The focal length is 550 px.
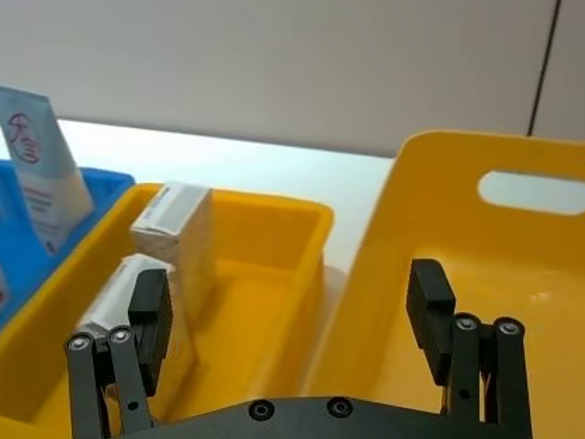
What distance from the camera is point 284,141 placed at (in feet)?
2.12

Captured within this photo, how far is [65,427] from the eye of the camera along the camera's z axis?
365mm

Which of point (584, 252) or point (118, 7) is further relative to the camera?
point (118, 7)

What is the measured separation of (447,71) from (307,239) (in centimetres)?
22.5

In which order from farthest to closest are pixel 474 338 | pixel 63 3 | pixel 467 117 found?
pixel 63 3
pixel 467 117
pixel 474 338

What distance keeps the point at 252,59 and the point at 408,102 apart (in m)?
0.17

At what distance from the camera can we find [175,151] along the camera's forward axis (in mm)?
655

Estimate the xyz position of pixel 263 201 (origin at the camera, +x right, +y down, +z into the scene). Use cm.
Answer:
(-2.3, -1.4, 44.2)

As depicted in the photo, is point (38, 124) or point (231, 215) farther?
point (231, 215)

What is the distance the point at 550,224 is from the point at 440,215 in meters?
0.08

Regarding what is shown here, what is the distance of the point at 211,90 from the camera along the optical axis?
25.17 inches

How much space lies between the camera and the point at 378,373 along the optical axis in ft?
1.28

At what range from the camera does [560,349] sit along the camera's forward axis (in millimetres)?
406

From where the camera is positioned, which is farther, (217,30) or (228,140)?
(228,140)

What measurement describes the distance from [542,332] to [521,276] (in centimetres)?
5.8

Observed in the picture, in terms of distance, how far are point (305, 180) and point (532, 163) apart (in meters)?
0.24

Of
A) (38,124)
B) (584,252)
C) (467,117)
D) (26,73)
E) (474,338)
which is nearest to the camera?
(474,338)

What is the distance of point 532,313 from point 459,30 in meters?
0.26

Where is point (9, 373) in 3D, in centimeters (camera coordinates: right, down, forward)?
(-18.1, 9.9, 34.3)

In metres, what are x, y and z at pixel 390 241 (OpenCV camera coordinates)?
(0.072, 0.016, 0.416)

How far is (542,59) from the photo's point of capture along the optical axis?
0.50 m

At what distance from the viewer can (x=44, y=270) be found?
1.284 feet

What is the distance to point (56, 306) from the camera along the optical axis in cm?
38.2
